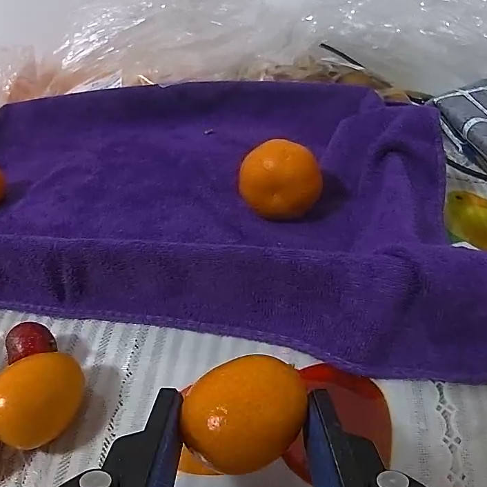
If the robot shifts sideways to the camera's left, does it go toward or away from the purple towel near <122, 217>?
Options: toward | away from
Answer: toward
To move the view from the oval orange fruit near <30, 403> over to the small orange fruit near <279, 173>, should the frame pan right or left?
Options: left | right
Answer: right
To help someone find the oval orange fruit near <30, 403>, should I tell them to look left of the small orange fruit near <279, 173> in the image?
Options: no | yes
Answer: yes
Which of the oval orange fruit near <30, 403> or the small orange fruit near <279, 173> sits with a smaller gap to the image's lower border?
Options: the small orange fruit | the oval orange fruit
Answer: the oval orange fruit
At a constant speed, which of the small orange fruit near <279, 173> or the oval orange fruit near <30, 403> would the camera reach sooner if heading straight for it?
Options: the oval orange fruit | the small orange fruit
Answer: the oval orange fruit
